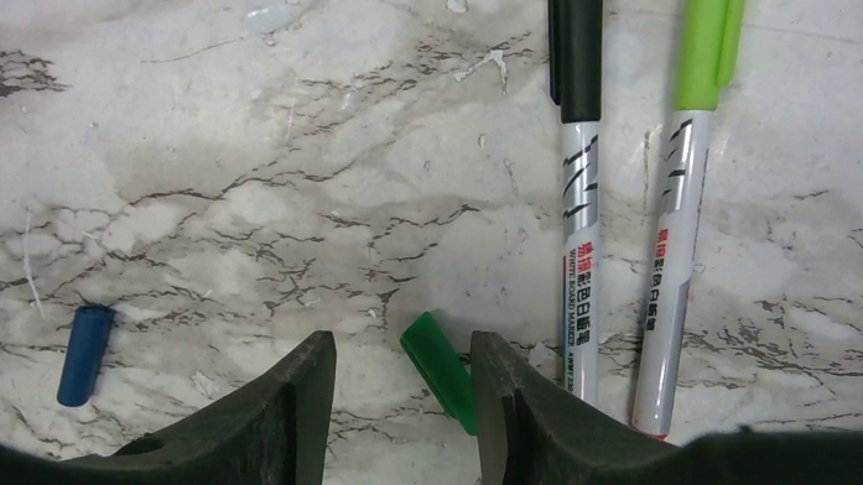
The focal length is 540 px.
Is the green cap at pixel 715,6's pixel column index in the image higher than the blue cap at pixel 94,316's?
=> yes
From the camera's view, which side of the green cap at pixel 715,6 should you push, right or left, to slide it away from the blue cap at pixel 94,316?
=> left
